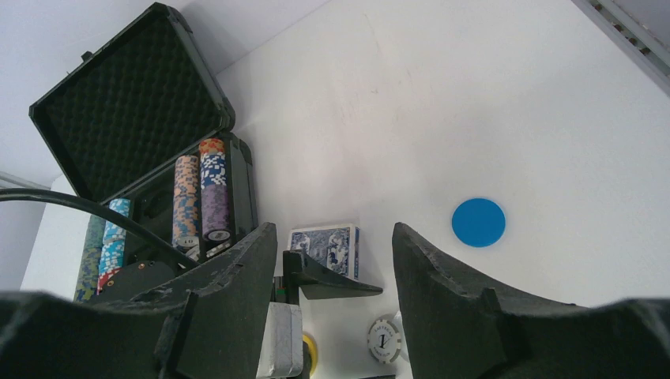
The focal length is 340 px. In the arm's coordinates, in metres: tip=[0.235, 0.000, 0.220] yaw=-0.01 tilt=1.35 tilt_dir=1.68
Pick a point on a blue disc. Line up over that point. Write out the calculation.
Blue disc: at (478, 220)
Going straight down, the gripper lands at: (442, 291)
Gap right in the image ~ 0.043 m
Gap up in the image ~ 0.065 m
Image right, in the arm's axes = (cos(yaw), sin(yaw)) = (cos(-0.01), sin(-0.01)) = (1.000, -0.010)
Image up, in the arm's axes = (-sin(yaw), cos(yaw)) = (0.010, 1.000)
Move = gap right * image right + gap up * image up = 0.043 * (1.000, -0.010) + 0.065 * (0.010, 1.000) = (0.044, 0.065) m
Goal = tip + move = (0.235, 0.000) + (0.044, 0.065) = (0.279, 0.065) m
Distance to move = sqrt(0.044**2 + 0.065**2) = 0.078 m
Lined up to begin with (within 0.02 m)? 0.078 >= 0.02, so no
